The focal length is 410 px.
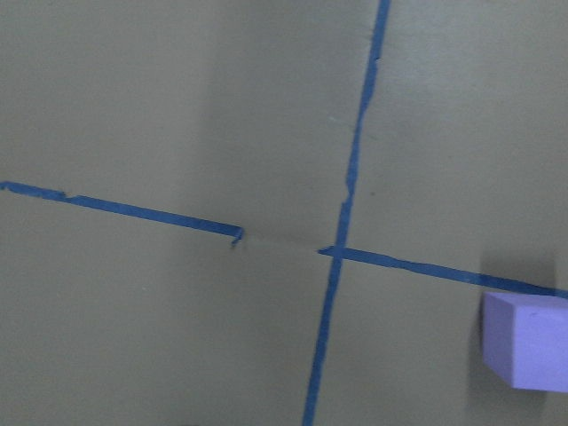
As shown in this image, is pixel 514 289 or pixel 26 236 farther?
pixel 26 236

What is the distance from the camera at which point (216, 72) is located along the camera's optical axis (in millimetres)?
384

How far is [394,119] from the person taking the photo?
36.7 cm

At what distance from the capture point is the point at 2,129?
40.5 centimetres

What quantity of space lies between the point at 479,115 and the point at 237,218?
0.769 feet

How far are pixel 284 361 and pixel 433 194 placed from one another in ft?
0.66

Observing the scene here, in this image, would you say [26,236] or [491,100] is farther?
[26,236]

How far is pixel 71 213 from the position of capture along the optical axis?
0.40m

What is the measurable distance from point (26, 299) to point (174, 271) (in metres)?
0.15

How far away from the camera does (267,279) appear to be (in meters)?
0.38

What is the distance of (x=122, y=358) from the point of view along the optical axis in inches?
15.21

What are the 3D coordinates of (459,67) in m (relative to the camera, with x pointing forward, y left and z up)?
(0.363, -0.155, 0.128)

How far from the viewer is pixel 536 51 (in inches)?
14.03

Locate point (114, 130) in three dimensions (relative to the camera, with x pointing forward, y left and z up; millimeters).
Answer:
(393, 163, 78)

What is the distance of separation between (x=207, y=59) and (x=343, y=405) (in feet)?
1.12

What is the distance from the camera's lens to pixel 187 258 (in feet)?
1.25

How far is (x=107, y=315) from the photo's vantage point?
38.9 cm

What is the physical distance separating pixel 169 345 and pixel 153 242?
0.319 ft

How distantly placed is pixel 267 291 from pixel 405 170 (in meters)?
0.17

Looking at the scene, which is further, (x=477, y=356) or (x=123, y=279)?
(x=123, y=279)

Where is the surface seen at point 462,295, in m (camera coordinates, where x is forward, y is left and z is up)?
(0.357, -0.156, -0.073)
